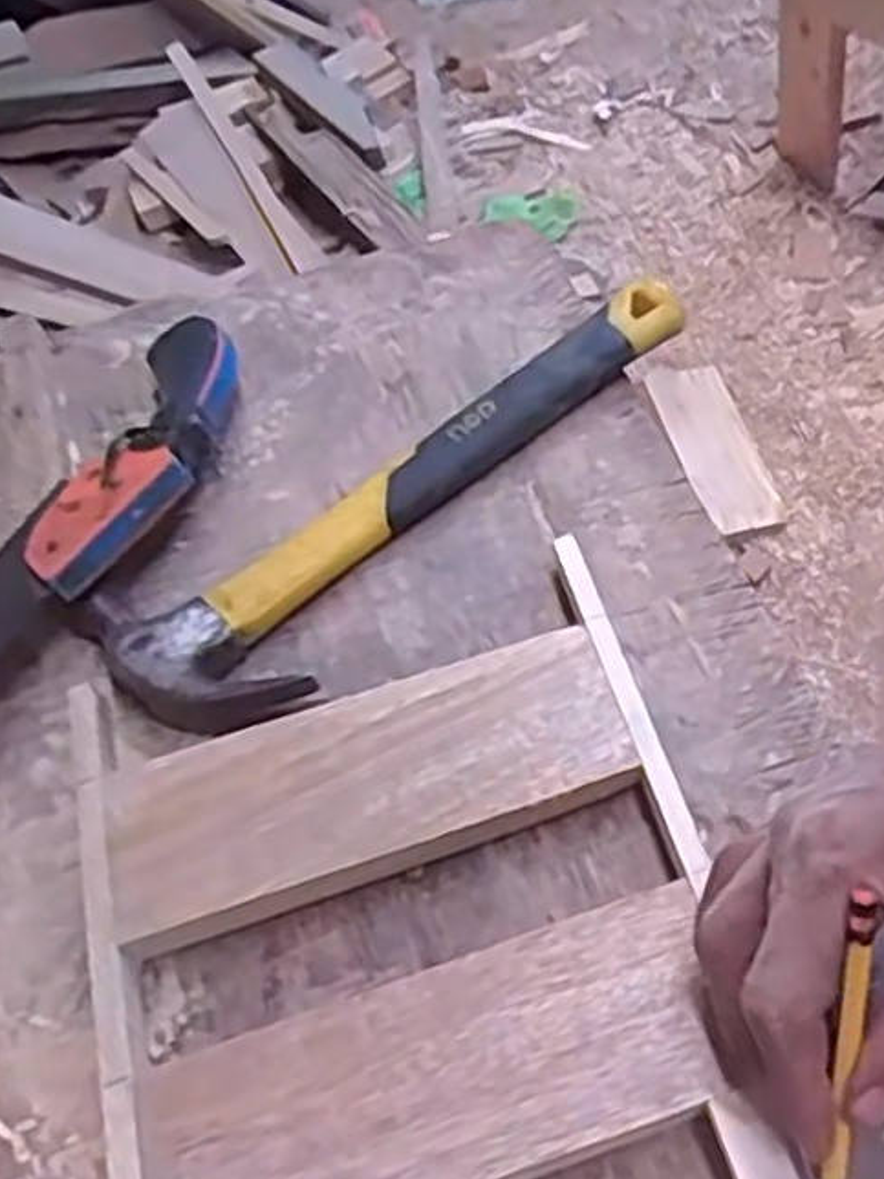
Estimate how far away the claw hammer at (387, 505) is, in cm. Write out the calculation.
Opposite edges: (104, 664), (682, 318)
Actual size across the view ≈ 32.5 cm
Size in the image = √((682 − 104)² + (664 − 318)²) = 674 px
Focal length ≈ 1150 px
Distance = focal length × actual size / size in the image = 1150 × 32.5 / 674 = 55.5 cm
